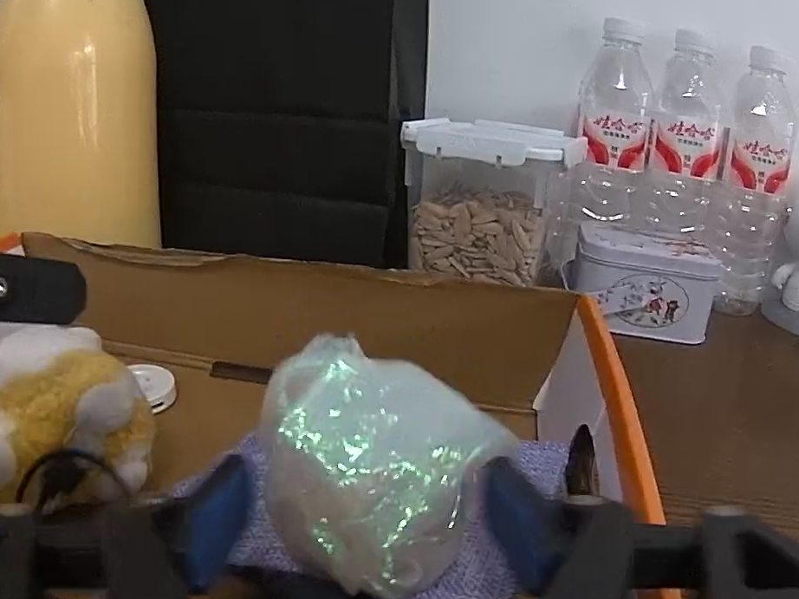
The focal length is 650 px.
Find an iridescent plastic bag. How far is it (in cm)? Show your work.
Pixel: (375, 452)
Endpoints: (263, 413), (463, 522)
Apparent span = √((463 - 263)² + (522 - 413)²) = 228 px
Physical span ≈ 4.7 cm
Depth = focal length × physical span / apparent span = 650 × 4.7 / 228 = 13.4 cm
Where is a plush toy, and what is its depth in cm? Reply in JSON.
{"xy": [57, 393], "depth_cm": 21.6}
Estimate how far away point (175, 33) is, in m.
0.483
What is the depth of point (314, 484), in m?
0.124
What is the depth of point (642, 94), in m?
0.460
